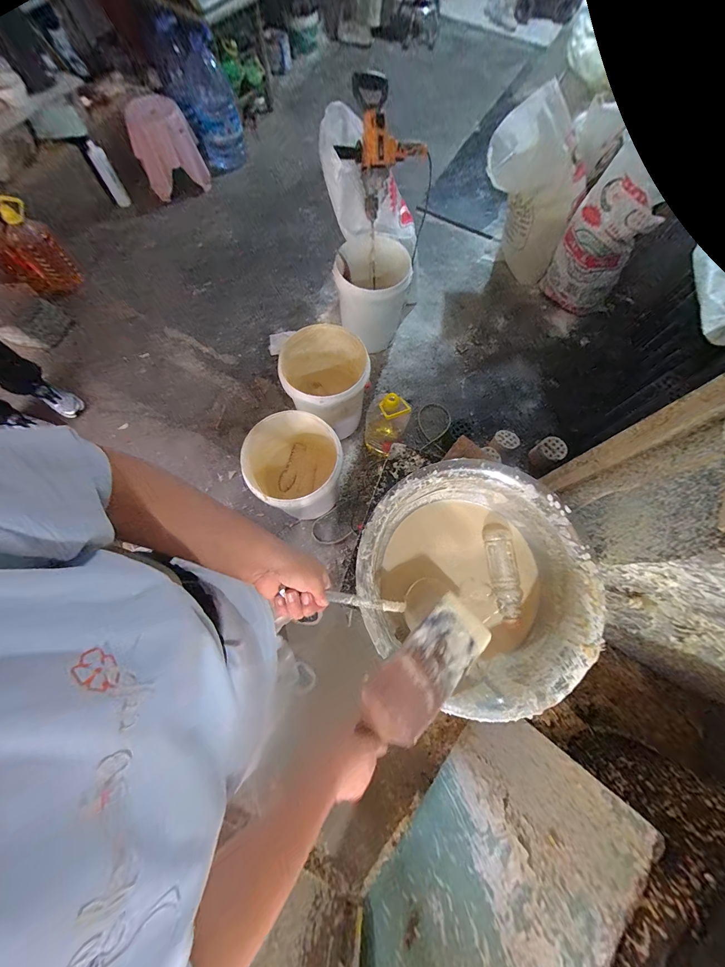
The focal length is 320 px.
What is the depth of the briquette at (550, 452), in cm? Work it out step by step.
Edge pixels: (533, 465), (564, 441)
Physical size ≈ 16.1 cm
Apparent size = √((564 - 533)² + (465 - 441)²) = 39 px
Distance from the camera = focal length · physical size / apparent size = 320 · 16.1 / 39 = 132.1 cm
